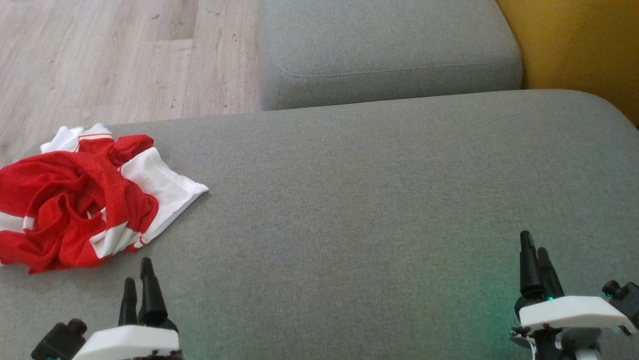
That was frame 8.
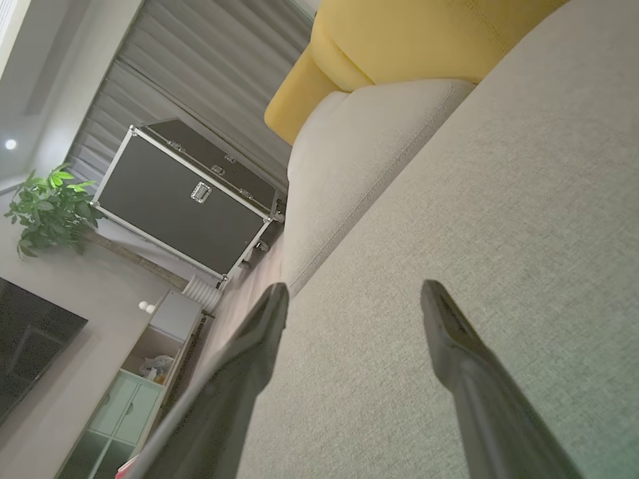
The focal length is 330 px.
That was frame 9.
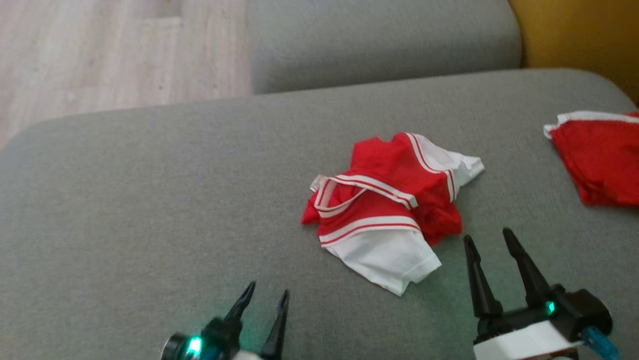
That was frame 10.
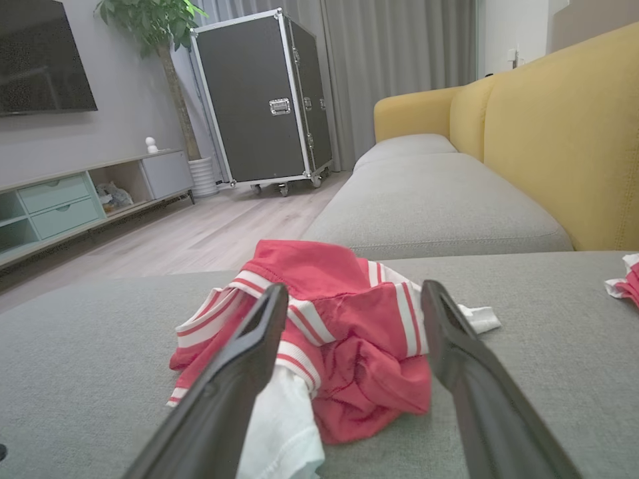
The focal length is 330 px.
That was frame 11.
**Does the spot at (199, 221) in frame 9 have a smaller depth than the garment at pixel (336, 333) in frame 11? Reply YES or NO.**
NO

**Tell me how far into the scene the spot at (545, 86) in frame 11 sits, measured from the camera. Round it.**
77 centimetres

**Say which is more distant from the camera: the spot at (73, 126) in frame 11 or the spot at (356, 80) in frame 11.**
the spot at (356, 80) in frame 11

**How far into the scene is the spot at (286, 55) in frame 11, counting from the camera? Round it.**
250 centimetres

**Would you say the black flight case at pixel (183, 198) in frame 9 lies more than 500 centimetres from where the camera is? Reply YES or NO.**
NO

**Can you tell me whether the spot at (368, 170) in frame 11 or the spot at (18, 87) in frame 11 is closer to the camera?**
the spot at (368, 170) in frame 11

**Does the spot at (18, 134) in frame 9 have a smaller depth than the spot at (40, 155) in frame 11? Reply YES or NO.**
NO

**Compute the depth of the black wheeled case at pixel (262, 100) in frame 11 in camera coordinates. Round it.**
265 centimetres

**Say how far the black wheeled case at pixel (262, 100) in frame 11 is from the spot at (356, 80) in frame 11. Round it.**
130 centimetres

